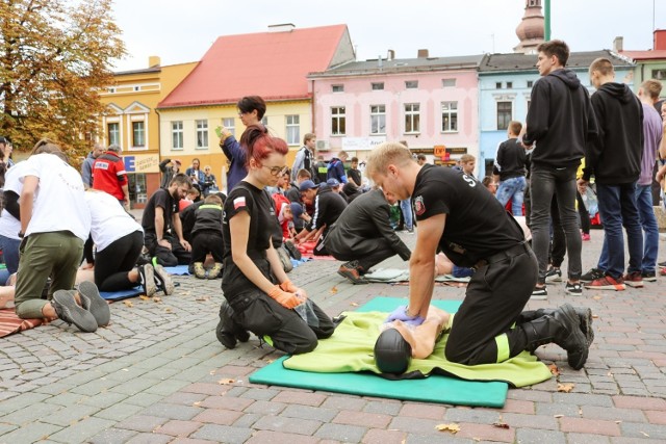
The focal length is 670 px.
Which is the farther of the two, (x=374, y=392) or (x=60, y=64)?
(x=60, y=64)

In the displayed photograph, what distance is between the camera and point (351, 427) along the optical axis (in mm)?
3195

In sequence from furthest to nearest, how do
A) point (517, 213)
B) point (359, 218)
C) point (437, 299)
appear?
point (517, 213)
point (359, 218)
point (437, 299)

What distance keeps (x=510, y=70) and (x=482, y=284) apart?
35.1 m

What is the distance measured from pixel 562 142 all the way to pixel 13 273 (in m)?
5.76

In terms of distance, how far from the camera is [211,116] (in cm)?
4206

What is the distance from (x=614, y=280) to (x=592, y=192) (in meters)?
10.4

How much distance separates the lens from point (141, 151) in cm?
4375

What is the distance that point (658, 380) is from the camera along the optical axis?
3.90 m

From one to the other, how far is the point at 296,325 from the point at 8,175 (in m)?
3.46

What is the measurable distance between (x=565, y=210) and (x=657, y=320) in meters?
1.59

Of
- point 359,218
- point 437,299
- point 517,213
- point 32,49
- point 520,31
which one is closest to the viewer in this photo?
point 437,299

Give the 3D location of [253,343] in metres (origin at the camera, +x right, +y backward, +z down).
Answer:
(-0.59, -5.00, 0.90)

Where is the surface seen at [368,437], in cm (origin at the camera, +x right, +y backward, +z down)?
(16, -307, 98)

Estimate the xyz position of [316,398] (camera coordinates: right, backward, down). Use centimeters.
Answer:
(-9, -364, 96)

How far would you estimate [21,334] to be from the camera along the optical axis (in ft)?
17.7

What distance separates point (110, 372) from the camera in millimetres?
4227

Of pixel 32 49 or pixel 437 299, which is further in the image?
pixel 32 49

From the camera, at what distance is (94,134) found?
95.4 feet

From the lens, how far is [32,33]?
26.8 meters

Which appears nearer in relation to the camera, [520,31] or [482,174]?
[482,174]

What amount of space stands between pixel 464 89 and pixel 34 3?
873 inches

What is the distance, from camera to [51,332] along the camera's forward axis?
5430mm
